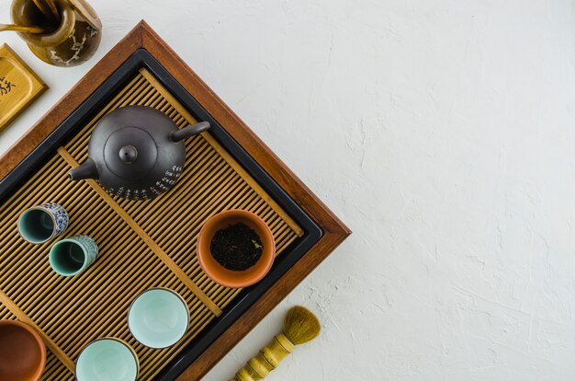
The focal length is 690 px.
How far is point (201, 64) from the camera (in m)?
0.879
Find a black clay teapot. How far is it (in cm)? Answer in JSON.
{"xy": [137, 152], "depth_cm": 67.5}
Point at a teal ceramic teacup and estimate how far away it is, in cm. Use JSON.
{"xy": [158, 317], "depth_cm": 74.1}
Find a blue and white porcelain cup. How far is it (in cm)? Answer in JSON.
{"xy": [42, 223], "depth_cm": 74.8}
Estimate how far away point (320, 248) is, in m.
0.752
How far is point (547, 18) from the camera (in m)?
0.889
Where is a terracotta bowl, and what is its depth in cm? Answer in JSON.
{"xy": [222, 271], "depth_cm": 73.0}
